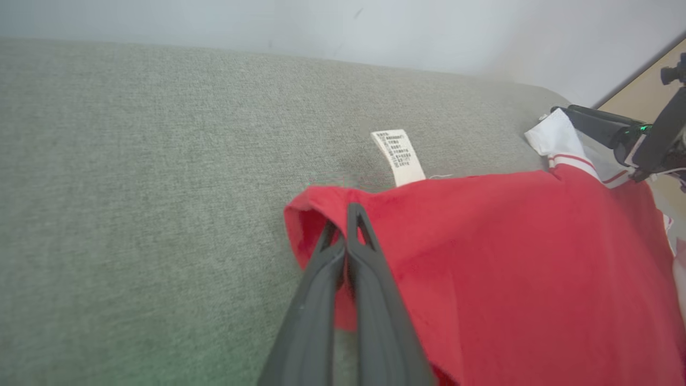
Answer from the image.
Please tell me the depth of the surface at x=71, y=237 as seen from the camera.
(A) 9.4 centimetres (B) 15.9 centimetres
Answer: (A)
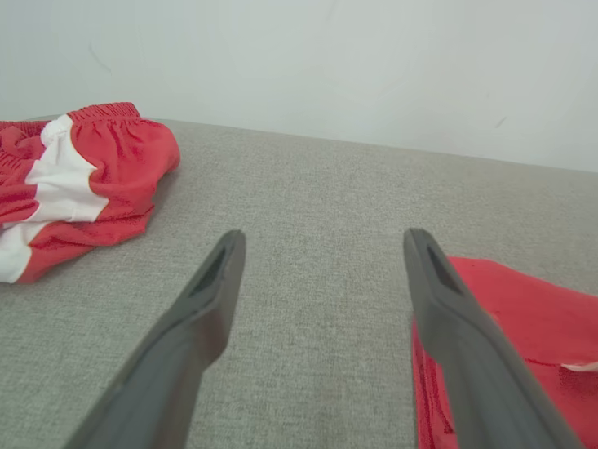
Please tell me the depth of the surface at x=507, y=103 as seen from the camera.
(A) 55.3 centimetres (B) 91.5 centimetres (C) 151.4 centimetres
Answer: (A)
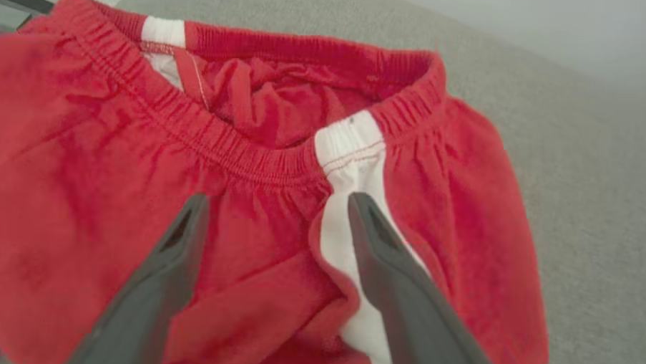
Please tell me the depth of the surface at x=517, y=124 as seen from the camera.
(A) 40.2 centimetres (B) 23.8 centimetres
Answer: (B)
